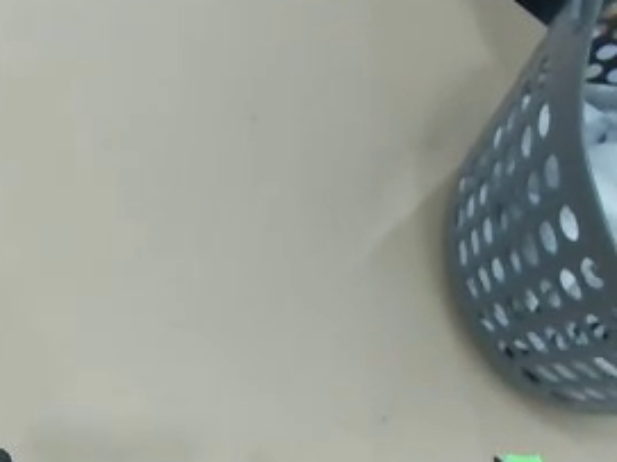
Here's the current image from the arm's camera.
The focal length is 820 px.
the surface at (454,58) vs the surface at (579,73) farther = The surface at (454,58).
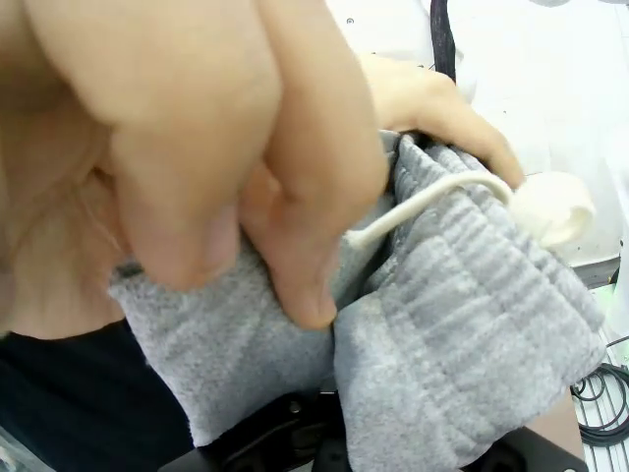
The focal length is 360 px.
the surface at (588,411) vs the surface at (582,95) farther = The surface at (582,95).
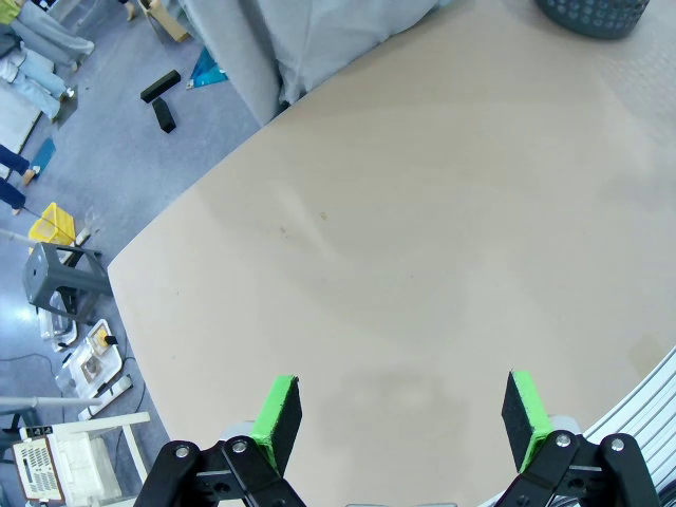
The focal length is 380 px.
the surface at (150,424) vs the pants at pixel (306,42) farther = The surface at (150,424).
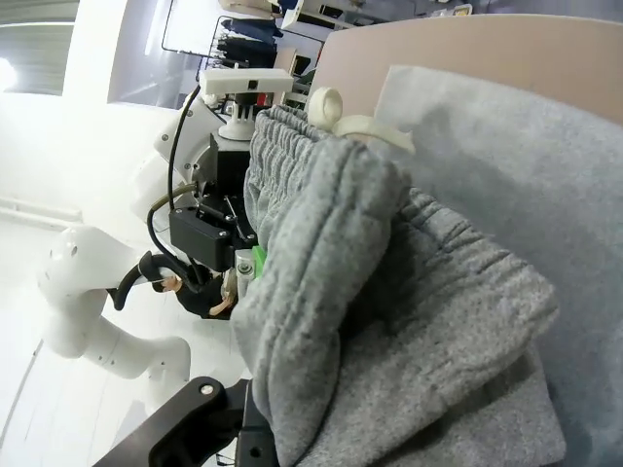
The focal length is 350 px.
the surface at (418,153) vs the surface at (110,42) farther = The surface at (110,42).
